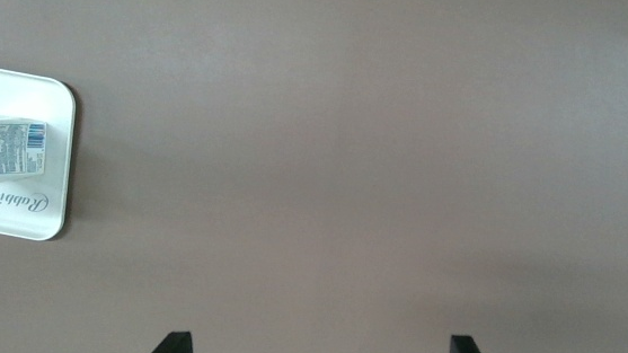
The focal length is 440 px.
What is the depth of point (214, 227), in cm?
59.7
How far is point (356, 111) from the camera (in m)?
0.572
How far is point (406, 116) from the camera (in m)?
0.572
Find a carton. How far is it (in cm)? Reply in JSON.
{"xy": [17, 147], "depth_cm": 54.7}
